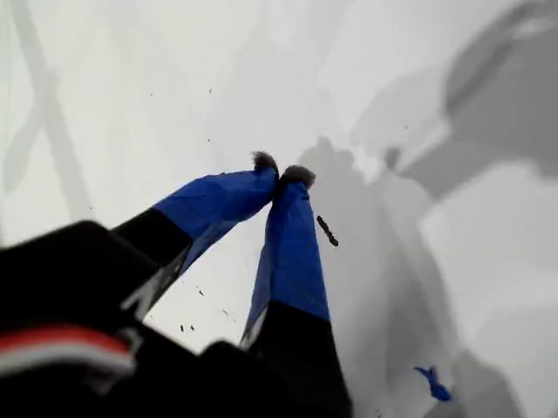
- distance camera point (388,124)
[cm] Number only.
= 14.1
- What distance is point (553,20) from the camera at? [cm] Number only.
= 11.2
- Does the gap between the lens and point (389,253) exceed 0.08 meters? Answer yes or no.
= yes
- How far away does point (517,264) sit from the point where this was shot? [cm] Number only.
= 12.5
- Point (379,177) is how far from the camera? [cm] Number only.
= 14.5
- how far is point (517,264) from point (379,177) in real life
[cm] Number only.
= 4.8
